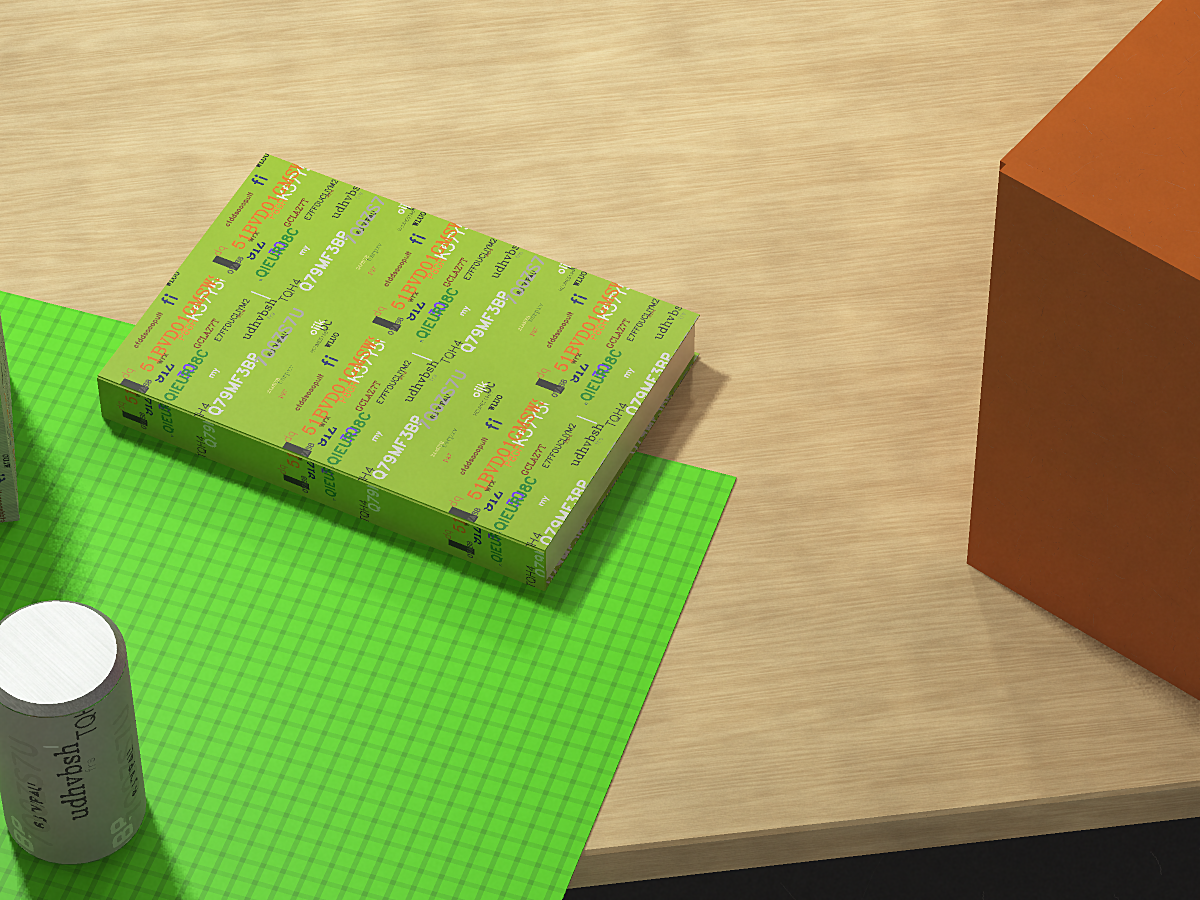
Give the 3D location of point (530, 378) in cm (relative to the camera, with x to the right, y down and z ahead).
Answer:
(-3.4, -3.5, 238.4)

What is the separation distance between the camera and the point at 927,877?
321.9cm

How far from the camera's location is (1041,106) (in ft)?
8.355

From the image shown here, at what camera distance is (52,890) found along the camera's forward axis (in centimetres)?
222.5

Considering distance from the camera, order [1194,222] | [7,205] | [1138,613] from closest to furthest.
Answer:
[1194,222]
[1138,613]
[7,205]

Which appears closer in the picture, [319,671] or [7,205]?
[319,671]

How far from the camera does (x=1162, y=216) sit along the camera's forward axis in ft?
6.949

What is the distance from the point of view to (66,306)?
2.459 m

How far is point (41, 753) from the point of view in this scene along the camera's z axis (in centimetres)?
216.4

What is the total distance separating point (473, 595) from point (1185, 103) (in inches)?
16.96

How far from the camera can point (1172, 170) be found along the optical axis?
2136mm

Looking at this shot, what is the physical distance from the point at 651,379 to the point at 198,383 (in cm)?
22.4

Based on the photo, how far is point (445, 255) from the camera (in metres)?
2.438

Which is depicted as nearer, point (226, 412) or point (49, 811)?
point (49, 811)

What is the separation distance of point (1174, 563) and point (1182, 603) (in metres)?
0.025

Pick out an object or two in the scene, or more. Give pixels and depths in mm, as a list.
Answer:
- book (401, 369): 2389 mm

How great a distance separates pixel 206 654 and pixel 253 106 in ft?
1.202

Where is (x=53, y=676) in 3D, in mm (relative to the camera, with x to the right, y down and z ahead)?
(-244, 101, 2152)
